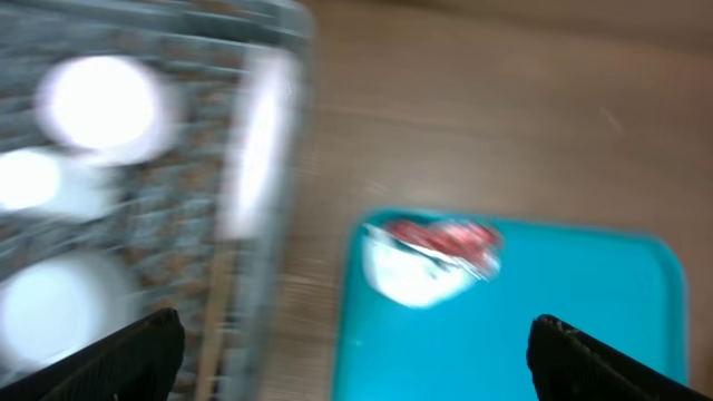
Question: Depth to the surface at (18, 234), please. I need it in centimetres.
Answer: 42.0

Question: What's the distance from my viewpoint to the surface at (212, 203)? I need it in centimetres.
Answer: 43.4

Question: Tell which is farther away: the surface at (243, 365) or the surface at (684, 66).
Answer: surface at (684, 66)

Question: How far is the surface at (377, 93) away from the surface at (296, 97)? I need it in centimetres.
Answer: 10.5

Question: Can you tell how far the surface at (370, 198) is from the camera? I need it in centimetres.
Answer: 45.5

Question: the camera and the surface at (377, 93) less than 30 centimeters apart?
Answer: No

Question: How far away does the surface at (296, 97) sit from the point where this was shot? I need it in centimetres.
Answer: 44.3

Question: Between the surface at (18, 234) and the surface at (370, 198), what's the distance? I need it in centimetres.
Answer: 41.7

